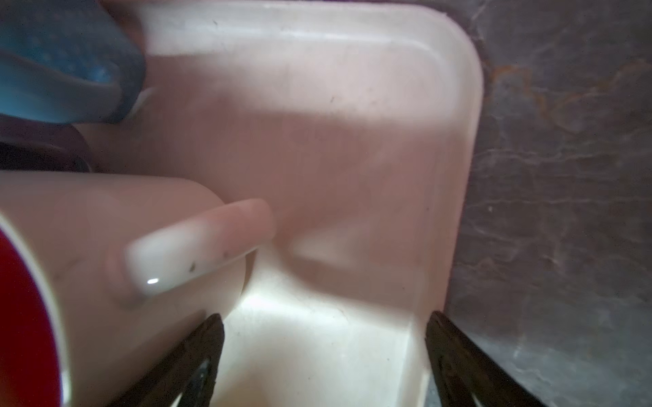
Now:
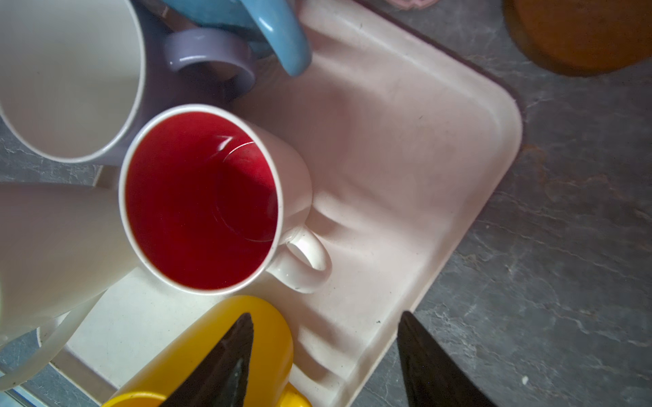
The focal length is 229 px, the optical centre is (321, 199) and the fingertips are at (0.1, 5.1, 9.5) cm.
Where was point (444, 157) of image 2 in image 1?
[385, 137]
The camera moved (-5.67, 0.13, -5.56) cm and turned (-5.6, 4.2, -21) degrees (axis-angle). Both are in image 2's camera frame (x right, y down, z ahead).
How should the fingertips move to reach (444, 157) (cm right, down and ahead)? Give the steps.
In image 1: (385, 137)
Lens distortion: small
With the camera's turn undone = (385, 137) rotated by (5.6, -4.2, 21) degrees = (391, 139)
Shift in x = 391 - 444 = -53 px
Pixels from centre = 391 - 321 = 70 px
Depth = (focal length * move right - pixels from centre * move ahead) / shift = (229 * (-5.67) - 70 * (-5.56)) / (-53) = (-1298.43 - (-389.2)) / (-53) = -909.23 / (-53) = 17.2 cm
Right of the camera ~ 9.2 cm
Down from the camera ~ -2.9 cm
From the fingertips = (right, down, depth) - fingertips = (9.2, -2.9, 17.2) - (0.1, 5.1, 9.5) = (9.1, -8.0, 7.7) cm
Between the fingers? no
